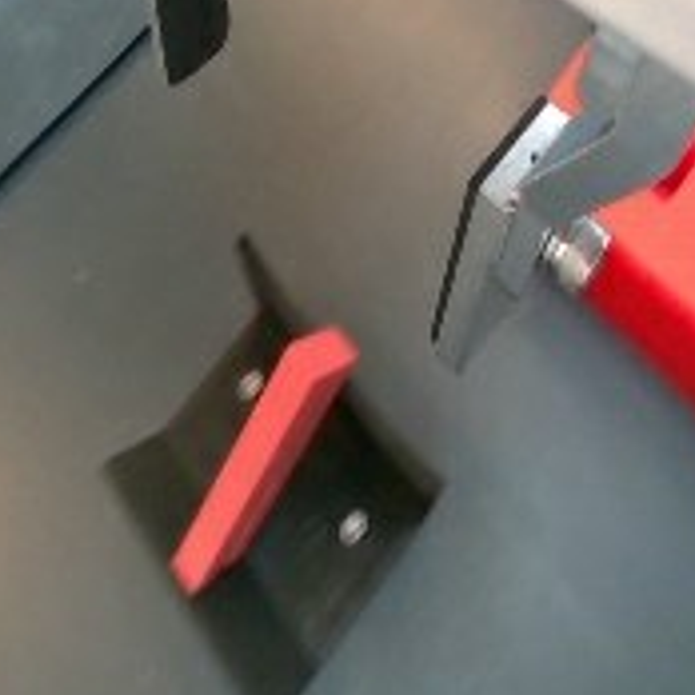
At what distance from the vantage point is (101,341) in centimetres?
34.6

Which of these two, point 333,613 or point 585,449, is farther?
point 585,449

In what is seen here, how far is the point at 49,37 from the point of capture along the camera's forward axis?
361 mm

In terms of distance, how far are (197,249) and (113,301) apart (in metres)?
0.05

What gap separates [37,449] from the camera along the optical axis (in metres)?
0.33

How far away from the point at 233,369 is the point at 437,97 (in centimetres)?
17.4

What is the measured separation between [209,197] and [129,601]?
0.573 feet

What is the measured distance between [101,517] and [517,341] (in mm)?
231

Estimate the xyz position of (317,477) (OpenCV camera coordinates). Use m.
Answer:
(-0.016, 0.049, 0.320)

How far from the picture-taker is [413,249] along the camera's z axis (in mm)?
355

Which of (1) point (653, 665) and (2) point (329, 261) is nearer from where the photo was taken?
(1) point (653, 665)

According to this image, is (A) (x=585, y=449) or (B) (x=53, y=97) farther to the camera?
(B) (x=53, y=97)

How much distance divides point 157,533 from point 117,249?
13.9cm

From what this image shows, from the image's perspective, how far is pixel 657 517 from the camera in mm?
320

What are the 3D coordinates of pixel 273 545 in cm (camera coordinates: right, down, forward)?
(-3.7, 7.3, 31.3)

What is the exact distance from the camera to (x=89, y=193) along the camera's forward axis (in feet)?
1.21

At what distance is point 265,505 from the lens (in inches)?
11.62

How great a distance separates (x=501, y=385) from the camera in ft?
1.10

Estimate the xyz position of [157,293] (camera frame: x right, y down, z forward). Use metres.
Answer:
(-0.110, -0.023, 0.352)

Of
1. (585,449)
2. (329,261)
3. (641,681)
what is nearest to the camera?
(641,681)

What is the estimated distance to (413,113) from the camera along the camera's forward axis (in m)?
0.38

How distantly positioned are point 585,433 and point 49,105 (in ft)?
1.12

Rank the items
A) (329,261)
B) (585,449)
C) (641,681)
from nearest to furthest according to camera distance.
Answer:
1. (641,681)
2. (585,449)
3. (329,261)
